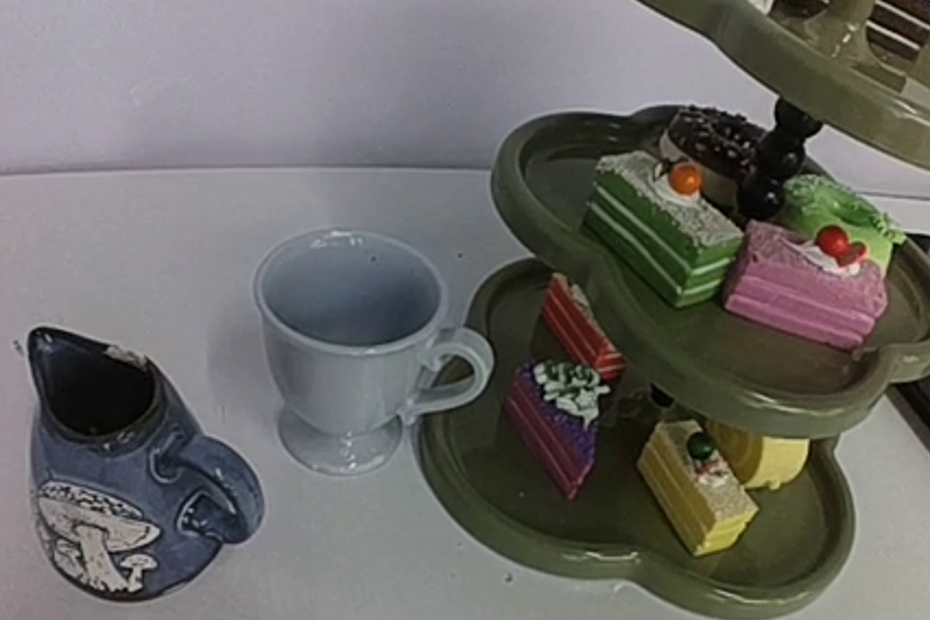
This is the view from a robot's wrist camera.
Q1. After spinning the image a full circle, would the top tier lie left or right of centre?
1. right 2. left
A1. 1. right

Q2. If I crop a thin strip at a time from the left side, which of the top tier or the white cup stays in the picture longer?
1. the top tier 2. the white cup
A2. 1. the top tier

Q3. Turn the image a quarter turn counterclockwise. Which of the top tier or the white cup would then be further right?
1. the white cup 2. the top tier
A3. 1. the white cup

